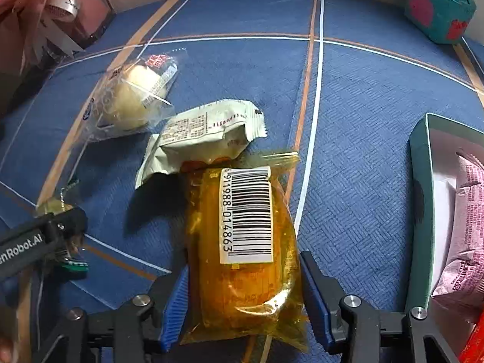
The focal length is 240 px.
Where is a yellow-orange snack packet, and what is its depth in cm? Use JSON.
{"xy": [244, 285], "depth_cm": 9.6}
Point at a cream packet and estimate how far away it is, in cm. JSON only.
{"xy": [212, 133], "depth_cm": 12.8}
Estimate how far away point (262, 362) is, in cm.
11.2
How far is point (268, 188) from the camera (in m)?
0.111
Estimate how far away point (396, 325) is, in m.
0.063
